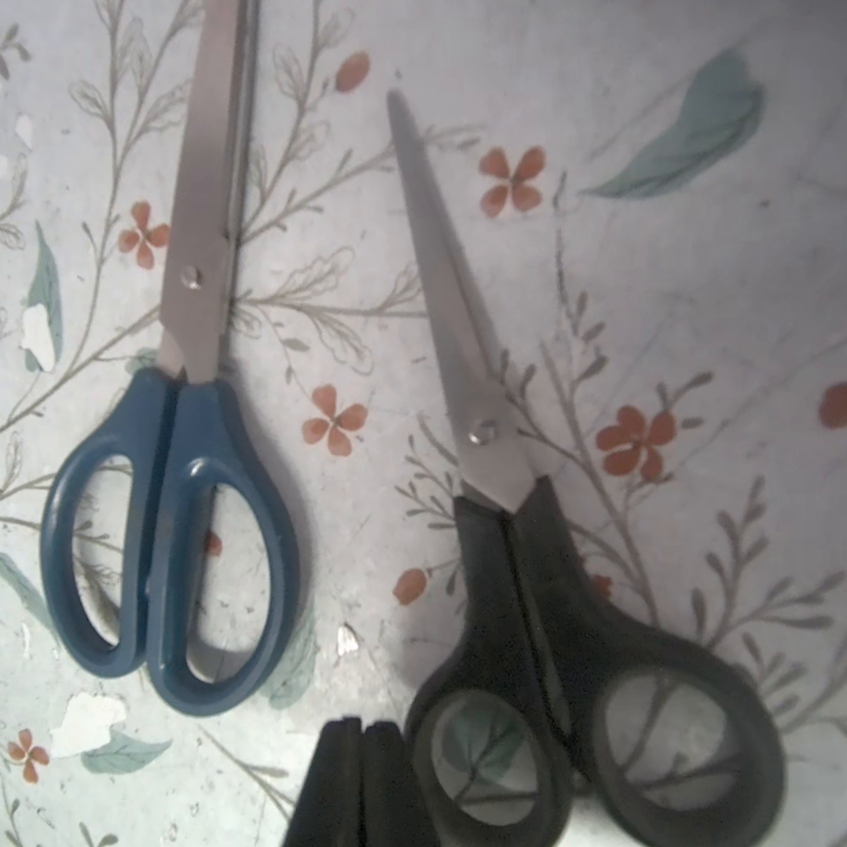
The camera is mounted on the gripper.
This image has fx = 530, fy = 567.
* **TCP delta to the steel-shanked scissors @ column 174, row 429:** 0.042 metres to the left, 0.041 metres up and 0.044 metres forward
